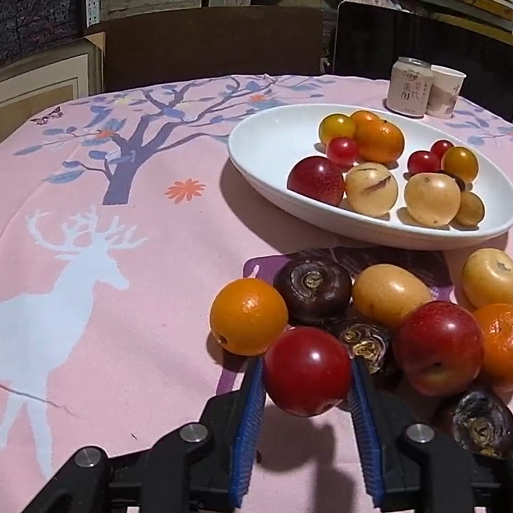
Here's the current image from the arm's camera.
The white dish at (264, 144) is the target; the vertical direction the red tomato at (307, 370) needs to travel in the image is up.
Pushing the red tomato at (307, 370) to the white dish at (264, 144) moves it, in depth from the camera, farther
